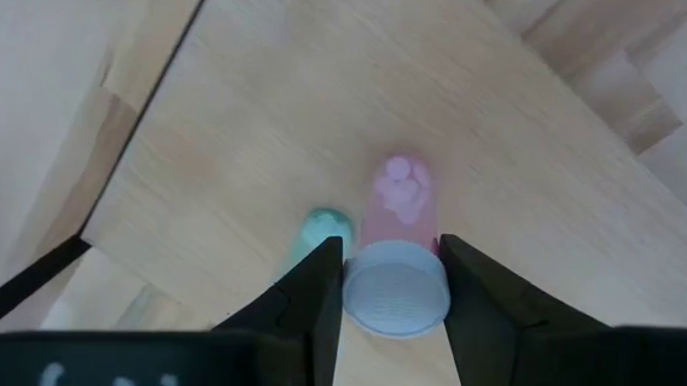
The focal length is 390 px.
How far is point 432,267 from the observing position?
88 mm

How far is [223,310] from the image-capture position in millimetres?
211

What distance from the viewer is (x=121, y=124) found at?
0.705ft

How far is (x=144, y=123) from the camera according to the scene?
6.30 inches

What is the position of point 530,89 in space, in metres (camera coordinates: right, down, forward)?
(0.062, -0.034, 0.129)

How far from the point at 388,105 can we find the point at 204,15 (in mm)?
71

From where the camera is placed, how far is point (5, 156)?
0.240m

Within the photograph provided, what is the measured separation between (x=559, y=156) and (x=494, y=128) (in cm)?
2.5

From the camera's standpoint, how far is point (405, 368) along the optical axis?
0.682 ft

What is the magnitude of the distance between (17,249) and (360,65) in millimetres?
293

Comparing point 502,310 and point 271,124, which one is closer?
point 502,310

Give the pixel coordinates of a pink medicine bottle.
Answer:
[400,199]

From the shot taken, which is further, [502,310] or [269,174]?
[269,174]

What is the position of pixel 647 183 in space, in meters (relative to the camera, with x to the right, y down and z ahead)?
(0.108, -0.003, 0.137)

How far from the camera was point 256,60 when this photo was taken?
140 mm

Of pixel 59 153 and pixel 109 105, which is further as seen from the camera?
pixel 59 153

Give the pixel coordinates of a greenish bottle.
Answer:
[325,228]

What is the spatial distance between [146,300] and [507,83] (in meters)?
0.279

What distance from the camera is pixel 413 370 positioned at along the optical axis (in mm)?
208
